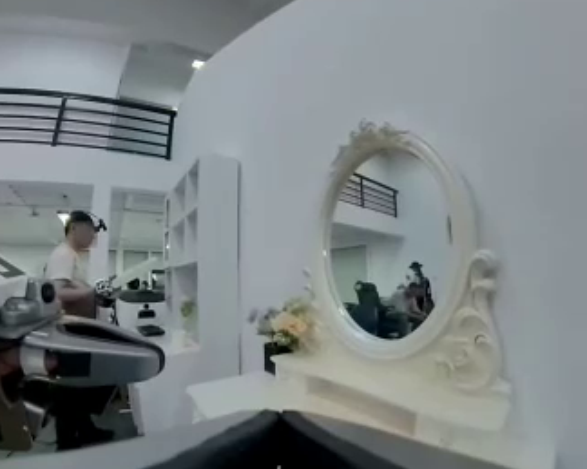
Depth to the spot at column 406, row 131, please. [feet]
2.6 feet
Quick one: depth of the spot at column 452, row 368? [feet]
1.9 feet
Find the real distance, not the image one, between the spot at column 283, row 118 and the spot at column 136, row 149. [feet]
10.3 feet
